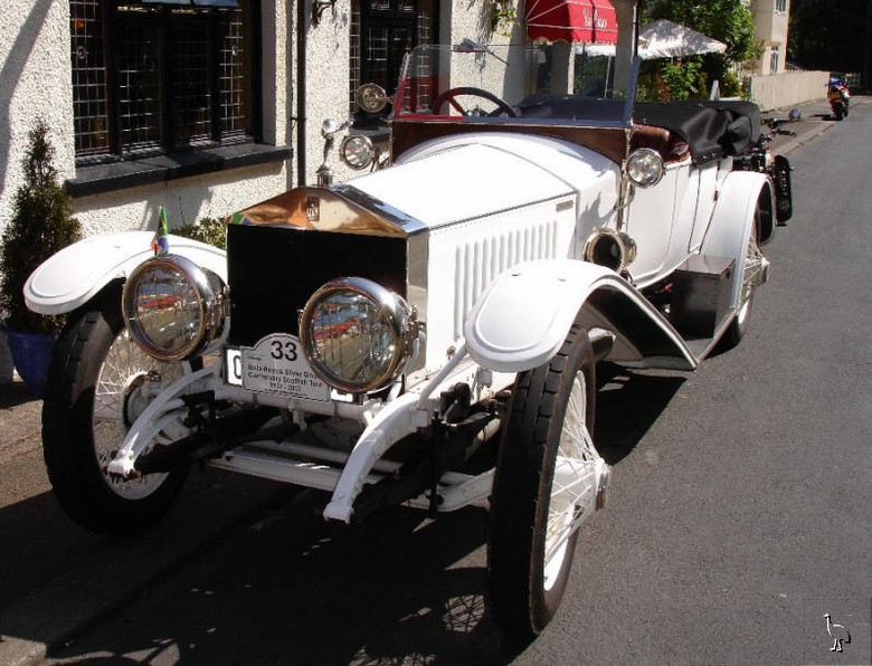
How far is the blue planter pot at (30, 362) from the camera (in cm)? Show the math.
Edge pixels: (34, 332), (35, 396)
Real span ≈ 32.7 cm
Span in the image = √((35 − 34)² + (396 − 332)²) = 64 px
Focal length ≈ 1060 px
Distance from the camera = focal length × real span ÷ span in the image = 1060 × 32.7 ÷ 64 = 541.6 cm
